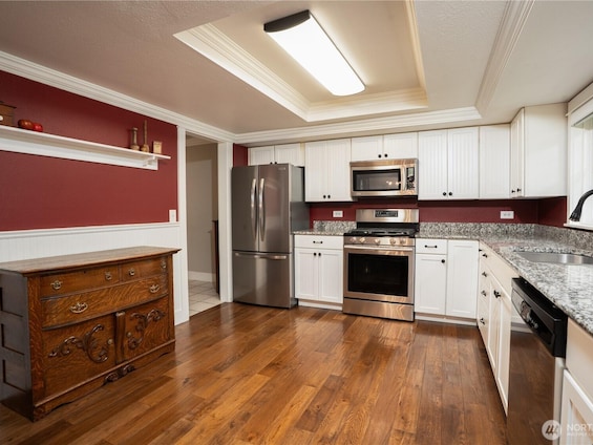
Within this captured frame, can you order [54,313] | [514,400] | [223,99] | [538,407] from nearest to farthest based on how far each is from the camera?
[538,407], [514,400], [54,313], [223,99]

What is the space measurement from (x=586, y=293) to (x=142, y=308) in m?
2.66

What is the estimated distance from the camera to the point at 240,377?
7.58 ft

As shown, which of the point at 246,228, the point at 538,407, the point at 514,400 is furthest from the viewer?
the point at 246,228

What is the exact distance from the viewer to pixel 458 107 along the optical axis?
309cm

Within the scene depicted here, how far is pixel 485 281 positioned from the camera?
261cm

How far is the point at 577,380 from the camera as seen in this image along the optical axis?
2.93 feet

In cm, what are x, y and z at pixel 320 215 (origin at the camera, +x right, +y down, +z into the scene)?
(35, -10, 444)

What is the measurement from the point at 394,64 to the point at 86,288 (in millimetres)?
2850

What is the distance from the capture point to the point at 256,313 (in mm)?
3768

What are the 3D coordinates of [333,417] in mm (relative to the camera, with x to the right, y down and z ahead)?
(220, 1150, 1857)

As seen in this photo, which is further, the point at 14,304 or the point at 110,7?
the point at 14,304

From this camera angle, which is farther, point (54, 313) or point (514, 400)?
point (54, 313)

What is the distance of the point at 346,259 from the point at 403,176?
1158 mm

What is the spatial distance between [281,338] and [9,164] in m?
2.46

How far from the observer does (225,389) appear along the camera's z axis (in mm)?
2151

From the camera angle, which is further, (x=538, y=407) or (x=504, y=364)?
(x=504, y=364)

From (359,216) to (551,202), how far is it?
6.53ft

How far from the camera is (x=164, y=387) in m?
2.19

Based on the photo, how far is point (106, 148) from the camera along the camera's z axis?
2.61m

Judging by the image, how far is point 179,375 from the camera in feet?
7.73

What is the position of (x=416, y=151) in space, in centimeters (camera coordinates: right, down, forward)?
(140, -83, 364)

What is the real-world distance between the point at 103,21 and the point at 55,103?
100 centimetres
